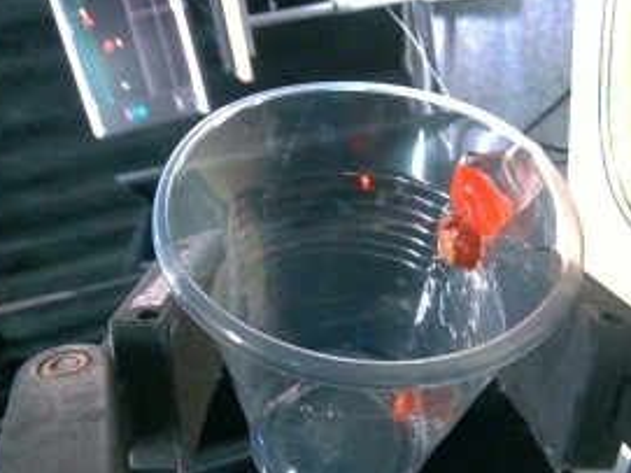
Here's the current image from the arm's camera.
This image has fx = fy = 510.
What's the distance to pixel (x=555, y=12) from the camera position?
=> 46.4 in or so.
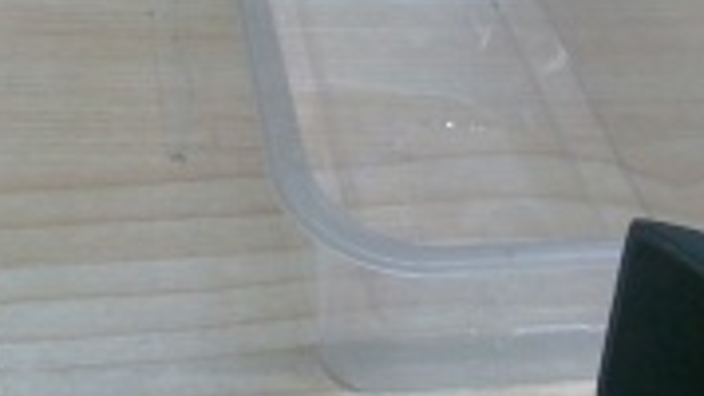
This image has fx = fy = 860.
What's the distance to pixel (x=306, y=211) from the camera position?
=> 5.2 in or so.
